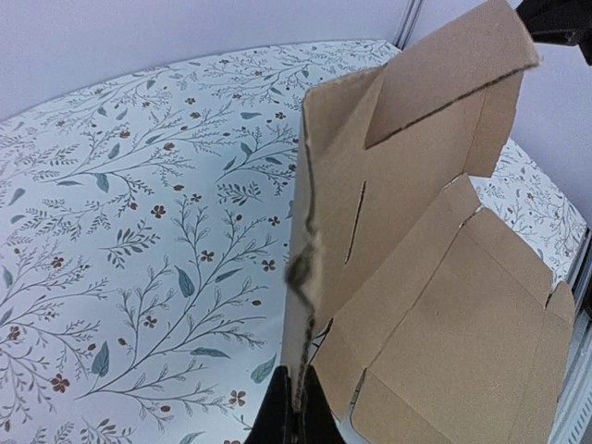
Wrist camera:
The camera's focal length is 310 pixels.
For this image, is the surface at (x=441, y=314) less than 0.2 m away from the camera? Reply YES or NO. NO
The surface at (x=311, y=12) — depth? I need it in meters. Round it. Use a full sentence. The surface at (x=311, y=12) lies at roughly 0.59 m from the camera.
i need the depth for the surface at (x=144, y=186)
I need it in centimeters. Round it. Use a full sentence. The distance between the lens and the surface at (x=144, y=186) is 34 cm.
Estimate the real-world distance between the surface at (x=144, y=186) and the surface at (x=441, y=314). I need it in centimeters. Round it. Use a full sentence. distance from the surface at (x=144, y=186) to the surface at (x=441, y=314) is roughly 36 cm
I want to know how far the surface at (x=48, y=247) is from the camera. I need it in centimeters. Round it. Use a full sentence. The camera is separated from the surface at (x=48, y=247) by 27 cm.
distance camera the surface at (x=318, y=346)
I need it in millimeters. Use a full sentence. Relative to the camera, the surface at (x=318, y=346) sits at a depth of 255 mm.
